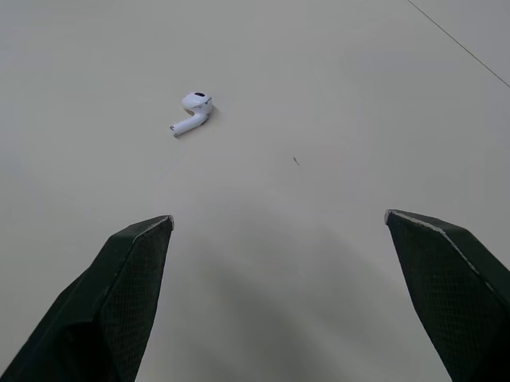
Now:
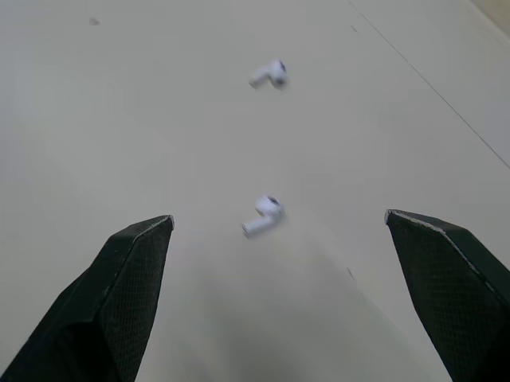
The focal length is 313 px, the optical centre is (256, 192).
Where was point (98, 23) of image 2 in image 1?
out of view
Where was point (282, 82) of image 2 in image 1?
out of view
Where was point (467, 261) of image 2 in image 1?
on the gripper
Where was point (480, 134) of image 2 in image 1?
[433, 22]
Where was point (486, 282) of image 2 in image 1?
on the gripper
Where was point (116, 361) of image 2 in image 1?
on the gripper
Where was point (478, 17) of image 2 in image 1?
out of view
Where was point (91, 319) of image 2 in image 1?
on the gripper
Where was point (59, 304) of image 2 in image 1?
on the gripper
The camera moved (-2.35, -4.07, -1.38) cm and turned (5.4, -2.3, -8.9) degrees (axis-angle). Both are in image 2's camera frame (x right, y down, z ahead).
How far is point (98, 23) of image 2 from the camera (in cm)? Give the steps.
Same point in image 1: out of view, so can't triangulate
Depth by eye ≈ 23.6 cm
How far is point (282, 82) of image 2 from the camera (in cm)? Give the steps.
Same point in image 1: out of view, so can't triangulate
Depth by eye ≈ 24.6 cm
